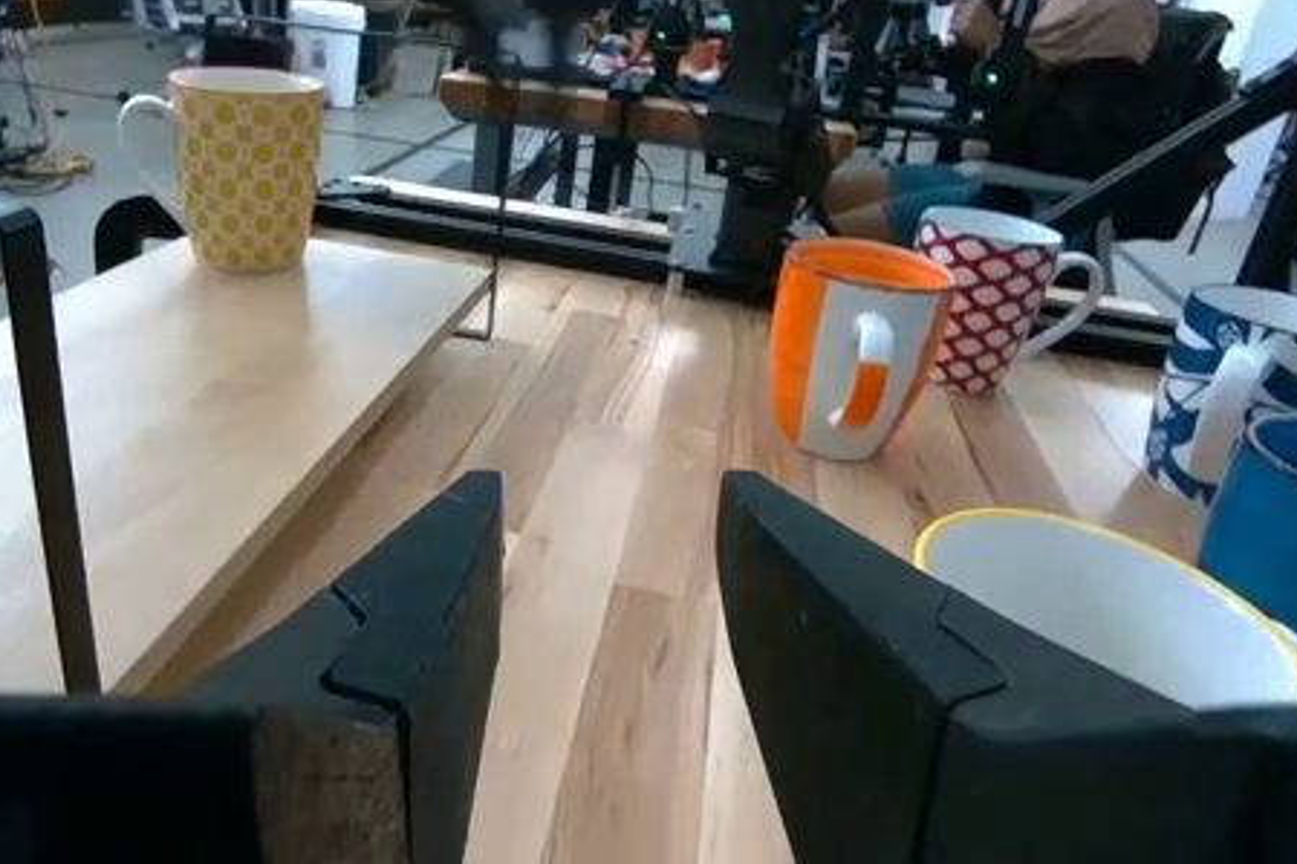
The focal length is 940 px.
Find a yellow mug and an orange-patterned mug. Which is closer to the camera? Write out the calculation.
Yellow mug: pixel (246, 114), depth ≈ 50.5 cm
Orange-patterned mug: pixel (862, 290), depth ≈ 45.2 cm
Comparison: 45.2 < 50.5
Closer: orange-patterned mug
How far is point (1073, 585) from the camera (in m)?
0.257
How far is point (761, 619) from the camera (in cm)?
9.0
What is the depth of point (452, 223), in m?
0.790
